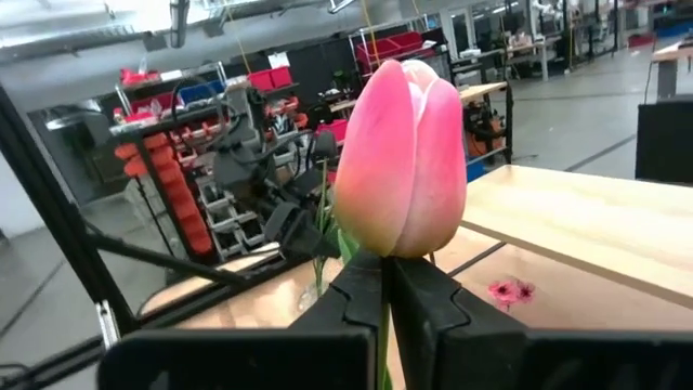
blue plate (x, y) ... Not in frame
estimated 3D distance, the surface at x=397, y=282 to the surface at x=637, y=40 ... 23.4ft
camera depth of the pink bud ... 0.3ft
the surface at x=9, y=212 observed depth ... 14.9ft
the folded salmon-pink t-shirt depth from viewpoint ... Not visible
